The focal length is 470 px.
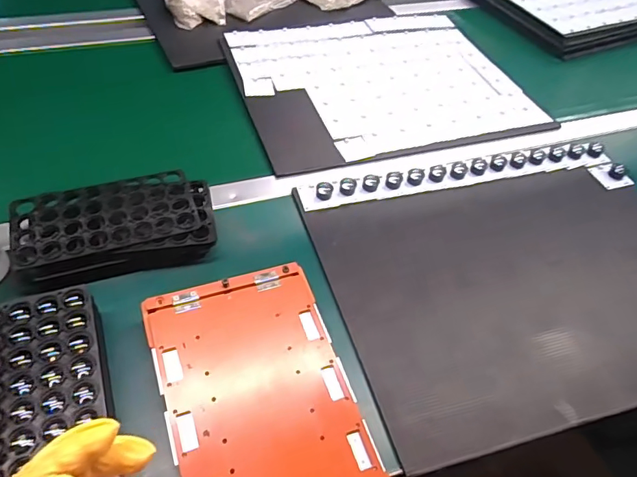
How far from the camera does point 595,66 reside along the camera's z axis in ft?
3.309

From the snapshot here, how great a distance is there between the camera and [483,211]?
2.169 feet

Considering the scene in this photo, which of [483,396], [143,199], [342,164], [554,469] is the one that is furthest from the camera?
[554,469]

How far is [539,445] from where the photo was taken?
93.1cm

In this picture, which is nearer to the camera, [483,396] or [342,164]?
[483,396]

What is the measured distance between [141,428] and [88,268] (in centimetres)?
18.0

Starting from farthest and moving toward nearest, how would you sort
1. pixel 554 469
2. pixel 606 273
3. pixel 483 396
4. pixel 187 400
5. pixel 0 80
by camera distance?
pixel 554 469 → pixel 0 80 → pixel 606 273 → pixel 483 396 → pixel 187 400

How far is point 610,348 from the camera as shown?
0.526 m

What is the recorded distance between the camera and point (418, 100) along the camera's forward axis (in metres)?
0.777

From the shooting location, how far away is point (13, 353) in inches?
15.33

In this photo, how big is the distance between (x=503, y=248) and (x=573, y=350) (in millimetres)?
159

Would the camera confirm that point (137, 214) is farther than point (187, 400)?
Yes

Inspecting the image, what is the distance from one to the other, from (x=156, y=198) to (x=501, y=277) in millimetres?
433

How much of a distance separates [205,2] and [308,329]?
683mm

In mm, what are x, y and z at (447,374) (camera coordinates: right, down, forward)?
(129, 138, 493)

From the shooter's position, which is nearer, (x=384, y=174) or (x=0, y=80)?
(x=384, y=174)

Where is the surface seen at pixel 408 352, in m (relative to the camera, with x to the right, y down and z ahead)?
(0.096, 0.124, 0.526)

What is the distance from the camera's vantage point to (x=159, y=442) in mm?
416

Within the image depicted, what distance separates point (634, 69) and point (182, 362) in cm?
111.2

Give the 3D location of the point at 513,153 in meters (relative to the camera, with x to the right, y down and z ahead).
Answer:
(0.281, -0.124, 0.705)

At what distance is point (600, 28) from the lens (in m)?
0.949

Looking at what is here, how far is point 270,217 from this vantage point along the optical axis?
23.59 inches

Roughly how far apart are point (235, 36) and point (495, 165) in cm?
49.4
